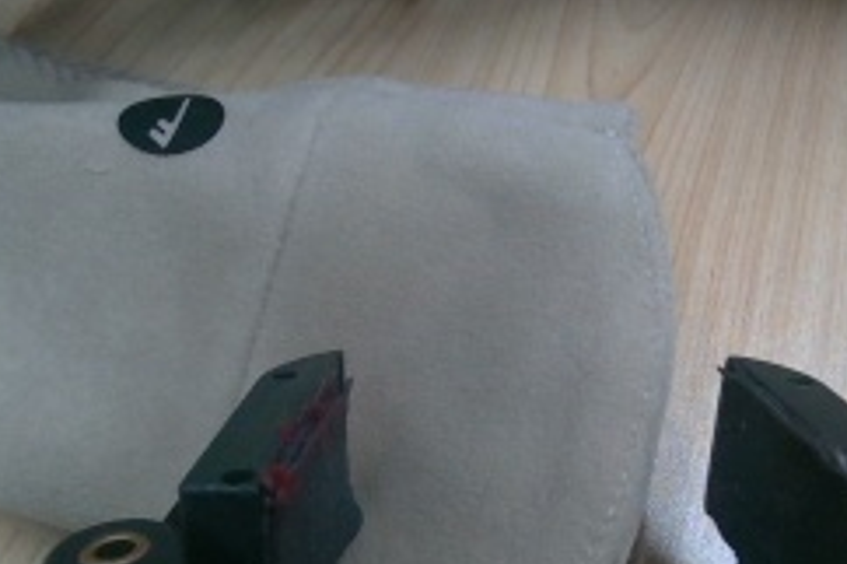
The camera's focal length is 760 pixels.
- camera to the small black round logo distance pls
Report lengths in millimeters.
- 101mm
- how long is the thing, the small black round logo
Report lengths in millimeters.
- 14mm
